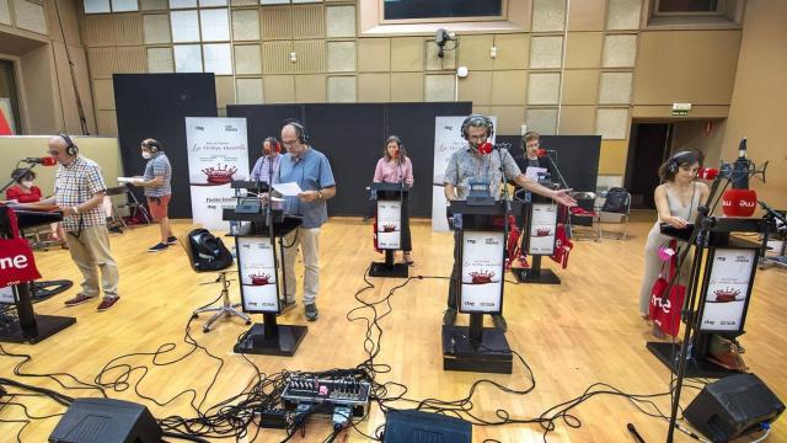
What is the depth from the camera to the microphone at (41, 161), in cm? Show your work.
Opposite edges: (22, 160), (56, 161)
Physical span parallel to the image plane ≈ 27.6 cm
Apparent span = sqrt((56 - 22)^2 + (161 - 160)^2) = 34 px
Focal length ≈ 380 px
Depth = focal length * physical span / apparent span = 380 * 27.6 / 34 = 308.5 cm
